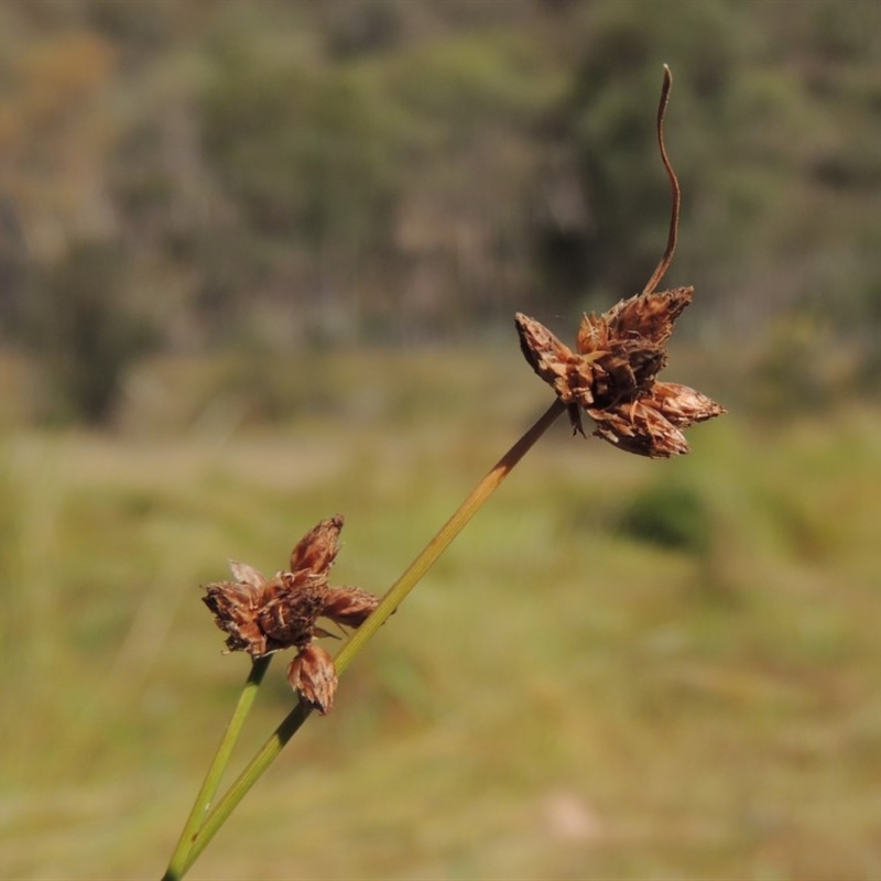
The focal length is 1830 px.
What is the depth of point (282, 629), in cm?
17.6
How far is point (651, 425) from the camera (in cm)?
16.9
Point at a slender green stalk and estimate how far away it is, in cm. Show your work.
Pixel: (444, 537)
Endpoints: (336, 667), (558, 399)
Size in the image = sqrt((558 - 336)^2 + (667 - 399)^2) = 348 px
Physical size ≈ 2.8 cm
Depth = focal length * physical size / size in the image = 1830 * 2.8 / 348 = 14.7 cm
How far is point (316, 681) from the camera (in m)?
0.17
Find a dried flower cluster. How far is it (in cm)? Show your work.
Pixel: (624, 359)
Endpoints: (618, 445), (667, 72)
Size in the image = sqrt((667 - 618)^2 + (445 - 72)^2) = 376 px
Physical size ≈ 3.5 cm
Depth = focal length * physical size / size in the image = 1830 * 3.5 / 376 = 17.0 cm
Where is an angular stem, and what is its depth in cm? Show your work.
Pixel: (365, 633)
Endpoints: (166, 878), (556, 402)
Size in the image = sqrt((556 - 166)^2 + (878 - 402)^2) = 615 px
Physical size ≈ 5.1 cm
Depth = focal length * physical size / size in the image = 1830 * 5.1 / 615 = 15.2 cm
